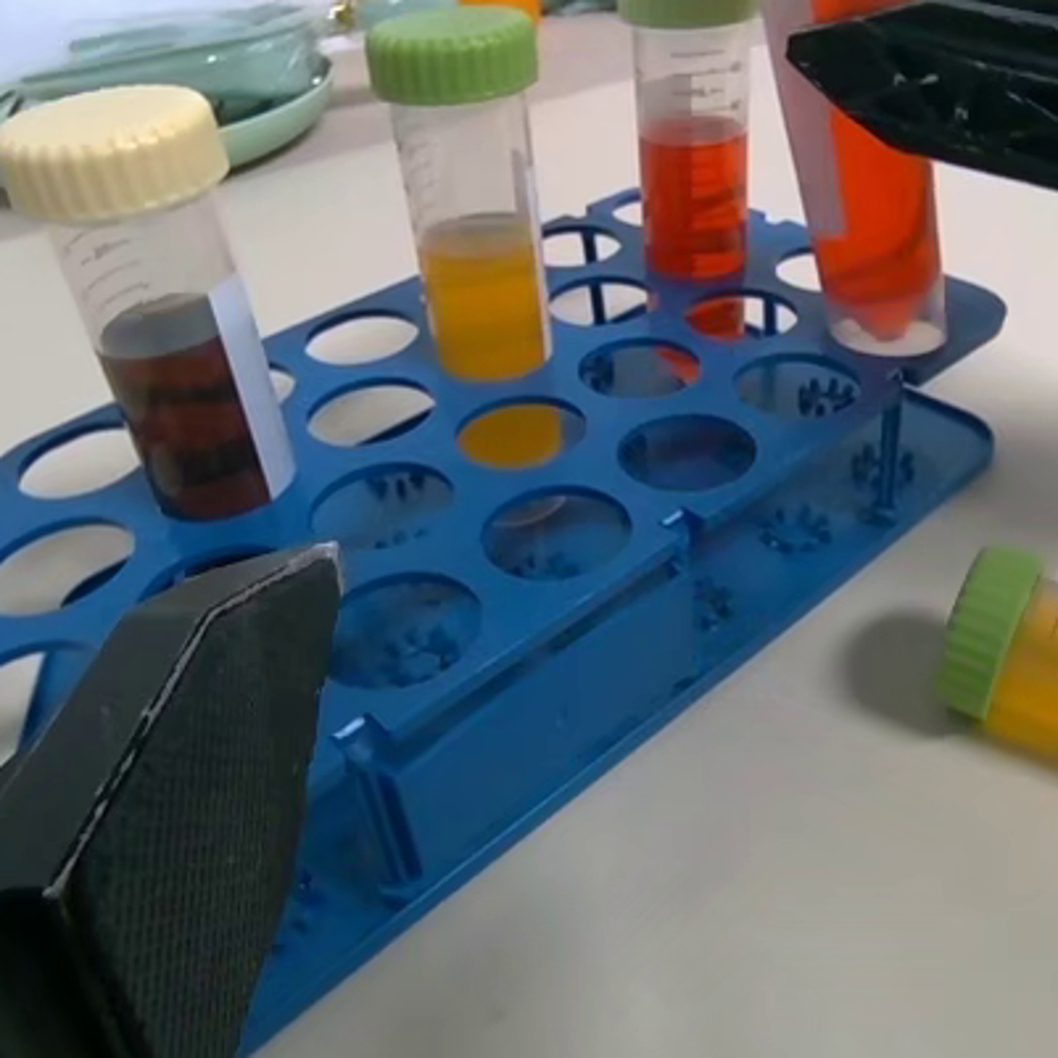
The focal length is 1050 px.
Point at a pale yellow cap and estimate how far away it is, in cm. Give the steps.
Location: (106, 154)
Edge pixels: (4, 180), (214, 128)
Span in pixels = sqrt((214 - 4)^2 + (180 - 128)^2) = 216 px
True span ≈ 3.2 cm
Depth = focal length * true span / span in pixels = 1050 * 3.2 / 216 = 15.6 cm
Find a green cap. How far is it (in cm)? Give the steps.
Location: (444, 54)
Edge pixels: (368, 65), (536, 48)
Span in pixels = sqrt((536 - 368)^2 + (65 - 48)^2) = 169 px
True span ≈ 3.2 cm
Depth = focal length * true span / span in pixels = 1050 * 3.2 / 169 = 19.9 cm
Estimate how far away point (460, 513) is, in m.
0.20
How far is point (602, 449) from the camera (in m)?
0.21
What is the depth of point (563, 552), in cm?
19.6
